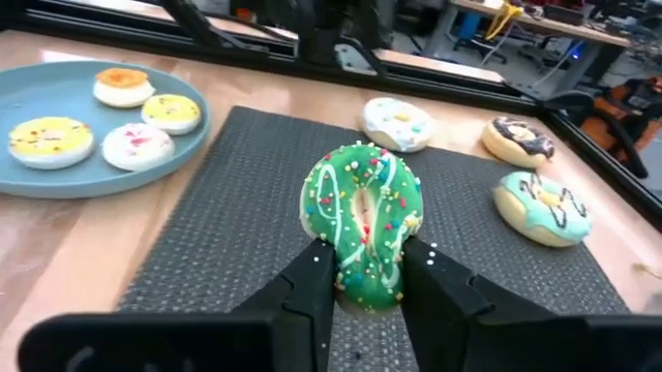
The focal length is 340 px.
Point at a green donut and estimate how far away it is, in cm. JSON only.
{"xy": [362, 227], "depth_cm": 9.2}
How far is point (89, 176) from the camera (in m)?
0.23
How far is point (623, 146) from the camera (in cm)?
214.8
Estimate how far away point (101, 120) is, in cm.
28.4
